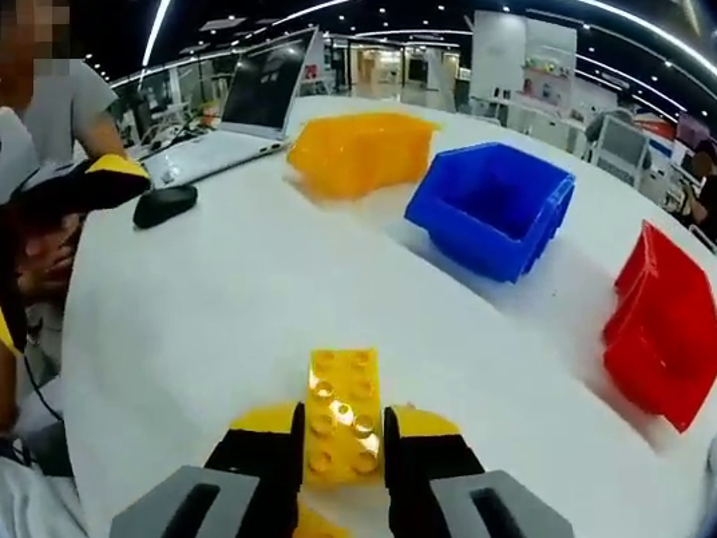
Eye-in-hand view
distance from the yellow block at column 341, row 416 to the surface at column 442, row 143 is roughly 561 mm
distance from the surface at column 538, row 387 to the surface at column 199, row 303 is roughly 251 mm
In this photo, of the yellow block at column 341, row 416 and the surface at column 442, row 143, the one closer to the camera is the yellow block at column 341, row 416.
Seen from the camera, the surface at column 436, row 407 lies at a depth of 140 mm.
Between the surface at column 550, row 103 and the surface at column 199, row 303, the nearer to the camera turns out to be the surface at column 199, row 303.
